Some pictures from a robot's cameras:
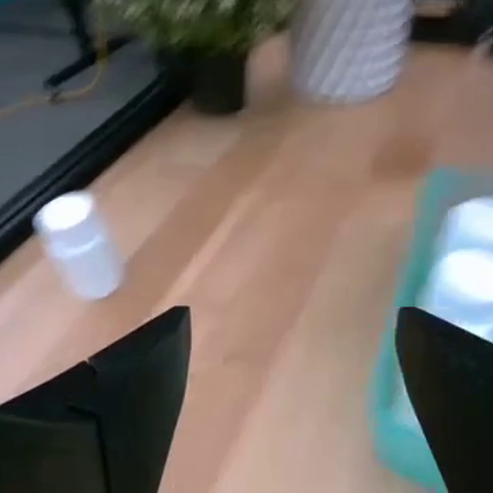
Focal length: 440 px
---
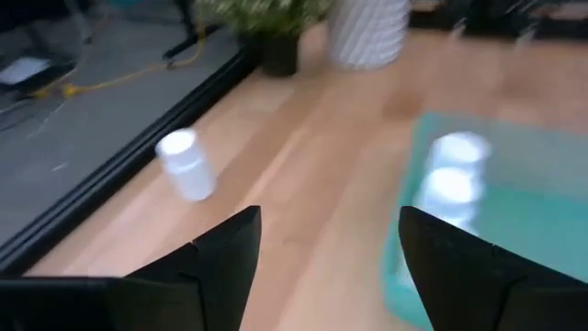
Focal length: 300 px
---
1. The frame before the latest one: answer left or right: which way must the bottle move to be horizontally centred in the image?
right
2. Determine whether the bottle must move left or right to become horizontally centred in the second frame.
right
